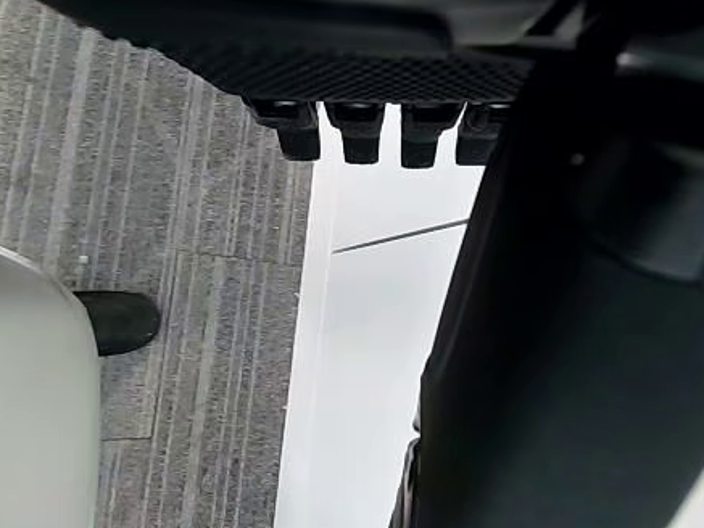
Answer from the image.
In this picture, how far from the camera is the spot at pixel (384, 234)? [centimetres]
About 44.9 cm
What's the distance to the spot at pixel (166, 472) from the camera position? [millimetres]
About 575 mm
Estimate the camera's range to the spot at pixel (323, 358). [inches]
About 21.4 in
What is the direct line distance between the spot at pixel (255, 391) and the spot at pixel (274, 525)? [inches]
About 6.4 in
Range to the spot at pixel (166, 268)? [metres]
About 0.586 m
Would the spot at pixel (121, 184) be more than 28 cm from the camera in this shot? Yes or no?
Yes
